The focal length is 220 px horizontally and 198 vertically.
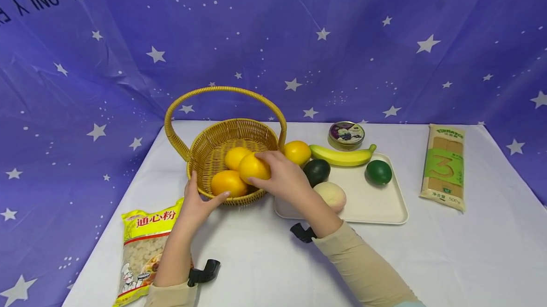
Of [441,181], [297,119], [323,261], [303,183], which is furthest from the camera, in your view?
[297,119]

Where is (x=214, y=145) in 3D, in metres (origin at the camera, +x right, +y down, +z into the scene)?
(-0.173, -0.027, 0.635)

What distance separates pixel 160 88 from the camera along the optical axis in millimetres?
596

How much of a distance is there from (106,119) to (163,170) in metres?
0.192

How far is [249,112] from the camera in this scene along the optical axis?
0.679 meters

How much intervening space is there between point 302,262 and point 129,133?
54.1cm

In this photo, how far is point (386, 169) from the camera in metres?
0.532

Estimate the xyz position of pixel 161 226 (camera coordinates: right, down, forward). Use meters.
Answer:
(-0.234, 0.169, 0.451)

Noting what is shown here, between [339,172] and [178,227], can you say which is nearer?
[178,227]

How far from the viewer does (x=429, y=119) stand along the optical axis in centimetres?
69.2

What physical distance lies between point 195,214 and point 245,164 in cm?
14.6

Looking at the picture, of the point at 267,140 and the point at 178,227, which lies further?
the point at 267,140

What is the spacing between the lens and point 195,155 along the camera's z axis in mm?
559

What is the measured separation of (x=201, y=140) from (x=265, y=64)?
276 millimetres

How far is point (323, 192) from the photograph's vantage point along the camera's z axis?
47.2 centimetres

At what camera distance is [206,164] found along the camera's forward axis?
0.601 metres

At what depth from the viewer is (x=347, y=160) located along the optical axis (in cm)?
57.3

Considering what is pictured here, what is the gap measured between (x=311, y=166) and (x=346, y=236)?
214mm

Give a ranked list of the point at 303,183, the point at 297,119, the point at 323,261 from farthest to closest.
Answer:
the point at 297,119 → the point at 323,261 → the point at 303,183

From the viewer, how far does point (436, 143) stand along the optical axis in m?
0.618

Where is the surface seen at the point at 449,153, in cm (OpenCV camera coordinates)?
(47.0, -0.1, 59.0)

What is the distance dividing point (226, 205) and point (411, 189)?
1.497 ft
